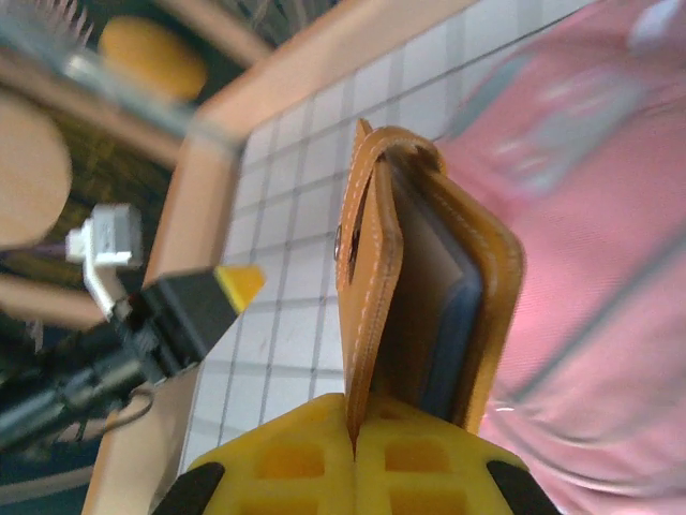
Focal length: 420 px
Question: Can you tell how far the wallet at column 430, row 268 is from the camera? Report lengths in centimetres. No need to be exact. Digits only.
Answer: 8

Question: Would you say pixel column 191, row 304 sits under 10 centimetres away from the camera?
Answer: no

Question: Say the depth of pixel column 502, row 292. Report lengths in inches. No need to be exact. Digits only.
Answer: 3

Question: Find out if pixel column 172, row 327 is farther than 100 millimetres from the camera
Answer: yes

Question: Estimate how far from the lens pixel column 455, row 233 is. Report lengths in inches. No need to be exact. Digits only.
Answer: 3

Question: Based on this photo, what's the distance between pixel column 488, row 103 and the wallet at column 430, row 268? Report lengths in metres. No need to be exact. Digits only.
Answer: 0.39

